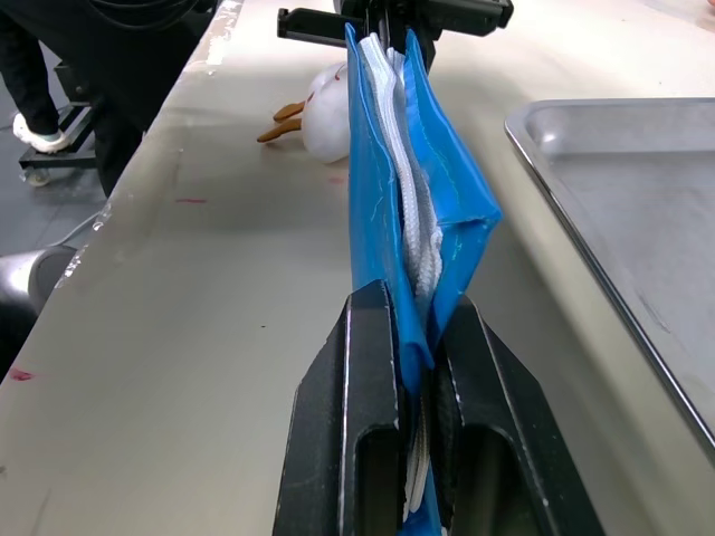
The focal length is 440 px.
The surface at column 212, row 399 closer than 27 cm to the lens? Yes
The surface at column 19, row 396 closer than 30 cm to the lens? Yes
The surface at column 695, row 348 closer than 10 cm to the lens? No
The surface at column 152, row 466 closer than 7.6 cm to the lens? No
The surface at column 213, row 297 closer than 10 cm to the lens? No
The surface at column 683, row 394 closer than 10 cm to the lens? No
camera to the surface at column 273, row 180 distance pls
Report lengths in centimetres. Approximately 25.2 cm
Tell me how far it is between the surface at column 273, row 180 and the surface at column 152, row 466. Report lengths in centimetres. Approximately 16.2 cm
